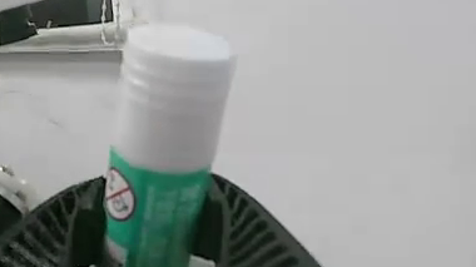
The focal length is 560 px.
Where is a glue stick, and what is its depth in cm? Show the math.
Location: (142, 262)
Endpoints: (105, 196), (199, 209)
Size in the image = √((199 - 105)² + (209 - 196)²) = 95 px
Real size ≈ 2.0 cm
Distance = focal length × real size / size in the image = 560 × 2.0 / 95 = 11.8 cm
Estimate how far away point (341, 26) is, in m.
0.481
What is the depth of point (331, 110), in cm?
49.8
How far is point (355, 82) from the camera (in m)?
0.479
